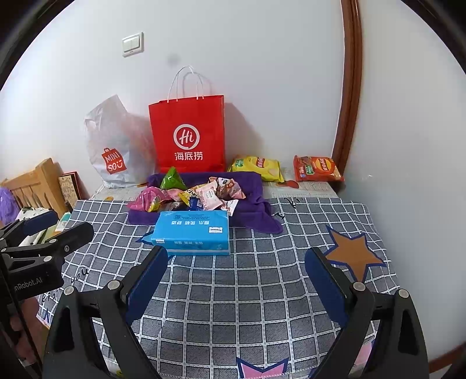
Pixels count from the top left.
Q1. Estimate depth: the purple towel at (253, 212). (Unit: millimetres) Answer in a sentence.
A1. From the lens, the purple towel at (253, 212) is about 410 mm away.

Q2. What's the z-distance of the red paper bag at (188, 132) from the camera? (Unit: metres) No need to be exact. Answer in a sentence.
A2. Seen from the camera, the red paper bag at (188, 132) lies at a depth of 0.51 m.

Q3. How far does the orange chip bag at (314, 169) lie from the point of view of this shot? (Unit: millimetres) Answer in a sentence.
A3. Measured from the camera, the orange chip bag at (314, 169) is 611 mm away.

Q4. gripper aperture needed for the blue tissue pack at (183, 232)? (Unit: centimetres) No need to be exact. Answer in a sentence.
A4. The width of the blue tissue pack at (183, 232) is 9 cm.

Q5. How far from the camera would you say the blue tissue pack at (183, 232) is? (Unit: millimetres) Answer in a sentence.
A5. The distance between the lens and the blue tissue pack at (183, 232) is 334 mm.

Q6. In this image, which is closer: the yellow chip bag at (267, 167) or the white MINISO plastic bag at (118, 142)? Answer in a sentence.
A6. Of the white MINISO plastic bag at (118, 142) and the yellow chip bag at (267, 167), the one nearer the lens is the white MINISO plastic bag.

